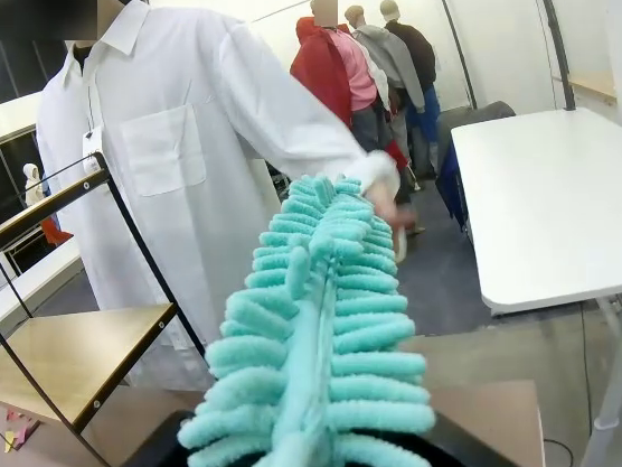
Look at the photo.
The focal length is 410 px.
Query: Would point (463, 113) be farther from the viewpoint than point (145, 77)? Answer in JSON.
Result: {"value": true}
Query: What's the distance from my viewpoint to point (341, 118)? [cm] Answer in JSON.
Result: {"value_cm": 211.6}
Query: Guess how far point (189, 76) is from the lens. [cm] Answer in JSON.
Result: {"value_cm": 55.1}
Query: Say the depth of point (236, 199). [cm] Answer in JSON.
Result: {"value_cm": 61.5}
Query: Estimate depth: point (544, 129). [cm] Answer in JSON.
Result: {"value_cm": 113.8}
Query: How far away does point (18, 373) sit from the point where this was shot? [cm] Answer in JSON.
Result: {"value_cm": 42.2}
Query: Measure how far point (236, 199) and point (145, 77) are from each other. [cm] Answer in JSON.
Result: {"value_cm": 23.9}
